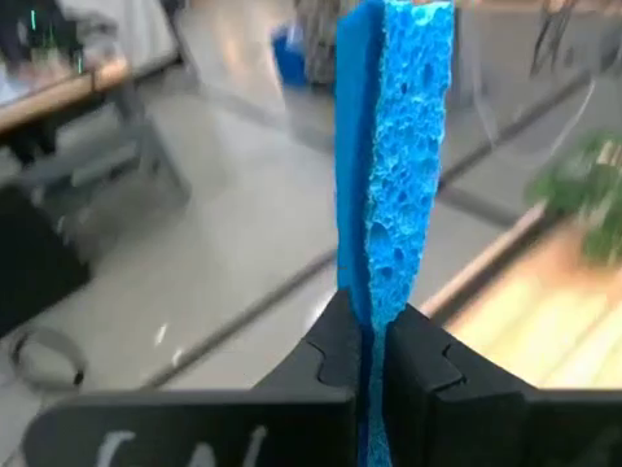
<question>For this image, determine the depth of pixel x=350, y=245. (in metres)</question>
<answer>0.080 metres</answer>
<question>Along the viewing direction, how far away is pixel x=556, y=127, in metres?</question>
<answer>2.362 metres</answer>
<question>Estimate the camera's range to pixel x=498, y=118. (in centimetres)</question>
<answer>259.0 centimetres</answer>
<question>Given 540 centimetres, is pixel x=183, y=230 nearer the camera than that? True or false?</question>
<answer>true</answer>
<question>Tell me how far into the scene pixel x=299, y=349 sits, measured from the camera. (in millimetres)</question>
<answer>72 millimetres</answer>
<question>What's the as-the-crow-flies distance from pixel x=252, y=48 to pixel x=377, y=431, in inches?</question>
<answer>207.3 inches</answer>
